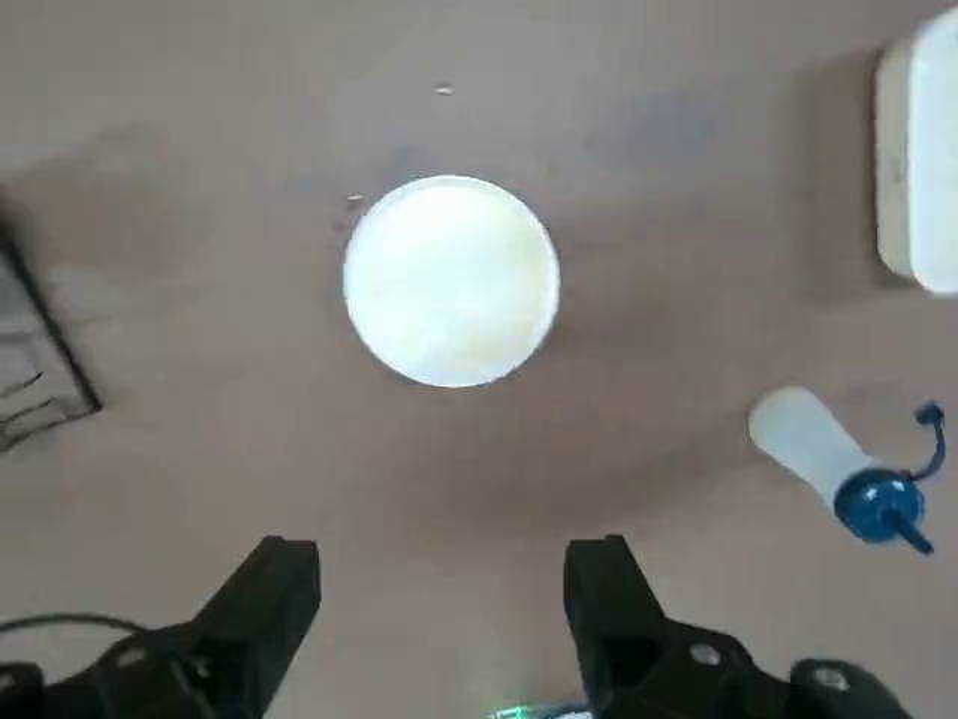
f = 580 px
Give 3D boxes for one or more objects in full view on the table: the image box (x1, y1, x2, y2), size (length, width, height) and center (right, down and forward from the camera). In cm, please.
1. clear bottle with blue cap: [750, 386, 946, 554], [10.0, 6.1, 16.6], [29.1, 5.8, 46.1] cm
2. white plastic container: [343, 175, 560, 388], [18.1, 17.8, 1.9], [-2.4, -6.6, 51.0] cm

